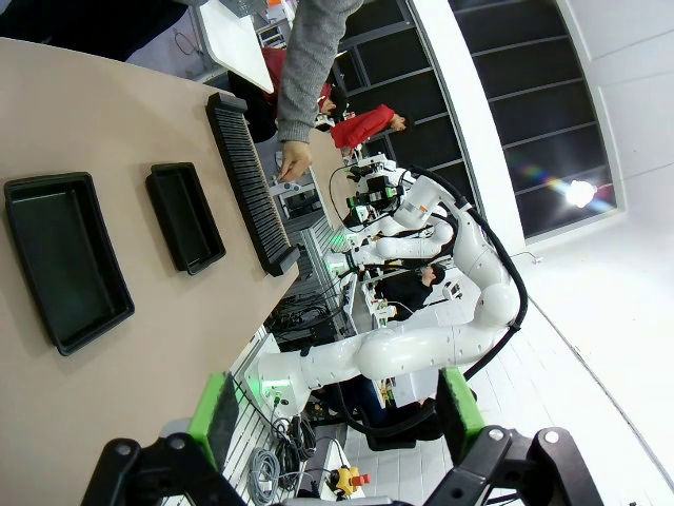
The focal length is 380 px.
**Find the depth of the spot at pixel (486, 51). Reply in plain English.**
The range from the camera to the spot at pixel (486, 51) is 419 centimeters.

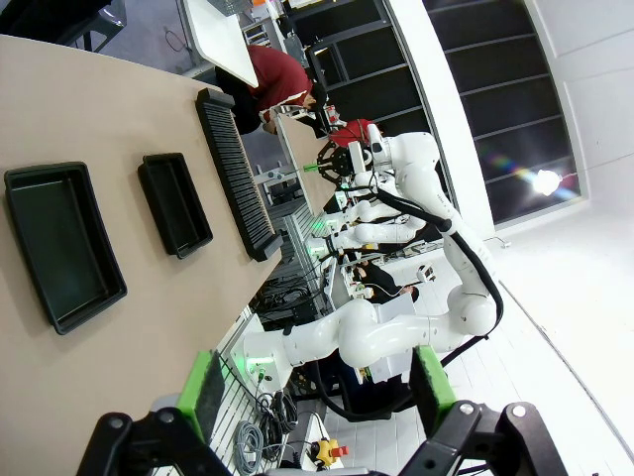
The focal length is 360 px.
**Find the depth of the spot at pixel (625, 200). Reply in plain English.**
The range from the camera to the spot at pixel (625, 200) is 330 centimeters.

